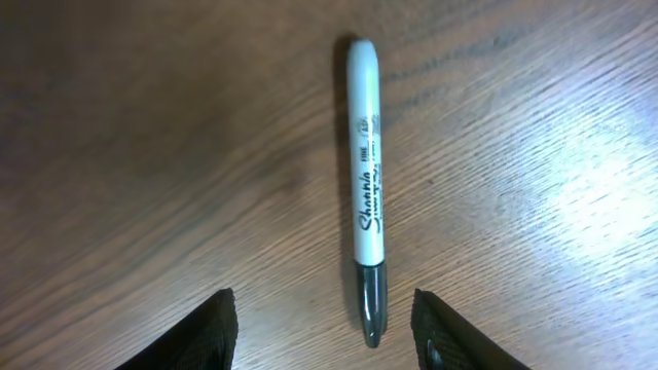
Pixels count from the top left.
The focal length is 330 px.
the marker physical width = 0.5 in
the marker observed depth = 4.5 in
